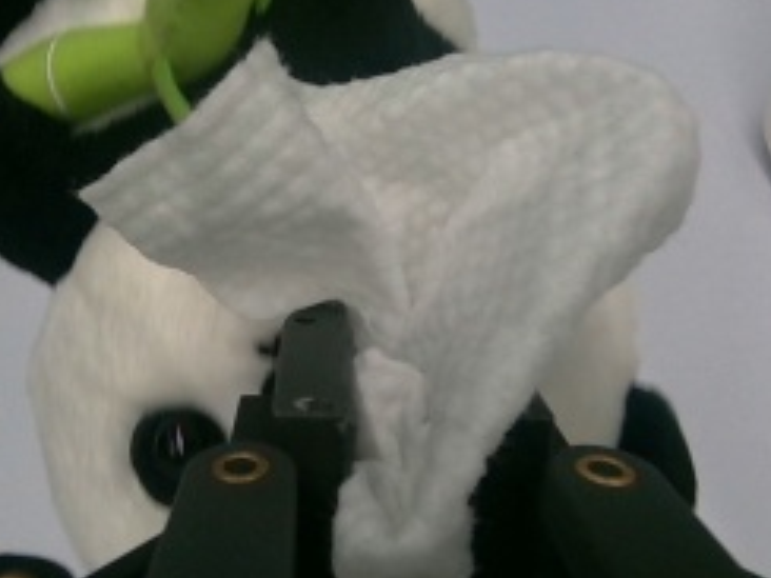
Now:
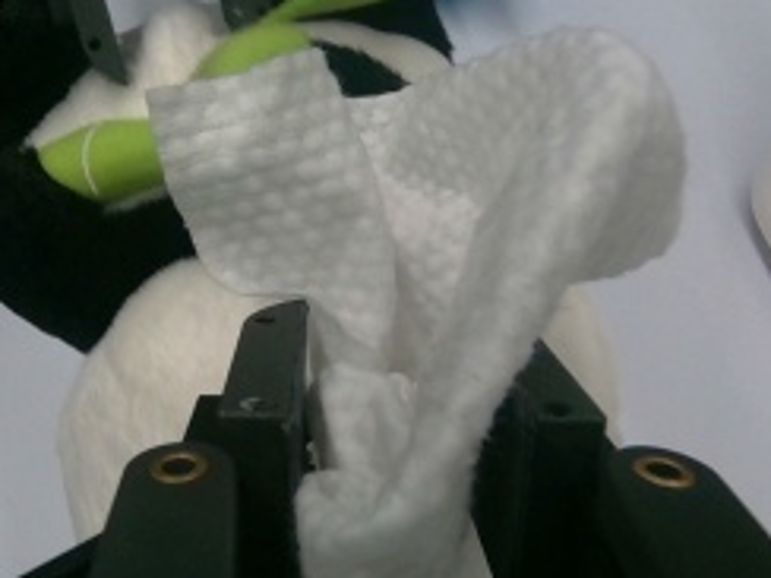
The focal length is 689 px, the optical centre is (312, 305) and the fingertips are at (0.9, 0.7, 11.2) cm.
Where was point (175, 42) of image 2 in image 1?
out of view
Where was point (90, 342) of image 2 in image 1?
[58, 271]
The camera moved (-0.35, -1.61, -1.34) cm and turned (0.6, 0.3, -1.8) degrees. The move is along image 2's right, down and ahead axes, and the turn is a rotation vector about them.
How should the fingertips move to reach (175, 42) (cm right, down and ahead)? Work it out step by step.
Same point in image 1: out of view, so can't triangulate
Estimated depth ~ 18.0 cm
Right of the camera = (x - centre x) * depth / focal length = (175 - 312) * 18.0 / 689 = -3.6 cm
Down from the camera = (y - centre y) * depth / focal length = (42 - 305) * 18.0 / 689 = -6.9 cm
Offset = (right, down, depth) - fingertips = (-3.6, -6.9, 18.0) - (0.9, 0.7, 11.2) = (-4.5, -7.6, 6.8) cm
Between the fingers? no
